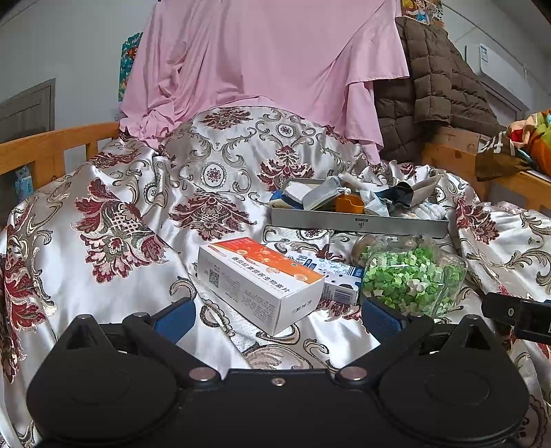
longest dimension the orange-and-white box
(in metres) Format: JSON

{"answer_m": 0.142}

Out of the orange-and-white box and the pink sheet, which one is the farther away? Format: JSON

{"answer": "pink sheet"}

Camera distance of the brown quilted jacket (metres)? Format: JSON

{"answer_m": 0.627}

